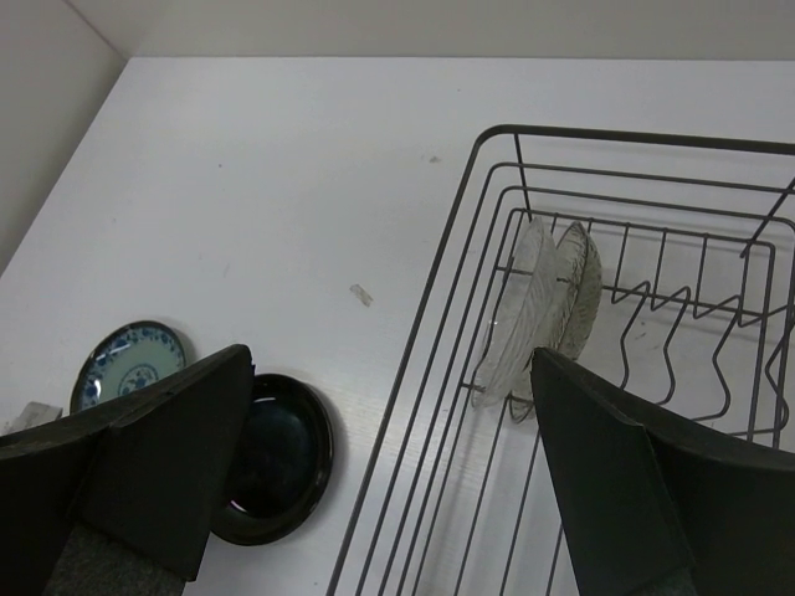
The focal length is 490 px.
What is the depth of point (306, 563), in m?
0.41
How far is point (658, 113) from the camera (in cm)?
46.6
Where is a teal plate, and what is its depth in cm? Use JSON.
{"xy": [142, 353], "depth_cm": 53.8}
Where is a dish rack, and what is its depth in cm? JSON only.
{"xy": [454, 515], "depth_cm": 38.8}
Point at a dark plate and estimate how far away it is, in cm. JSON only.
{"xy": [280, 474], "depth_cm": 43.7}
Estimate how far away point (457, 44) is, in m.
0.55
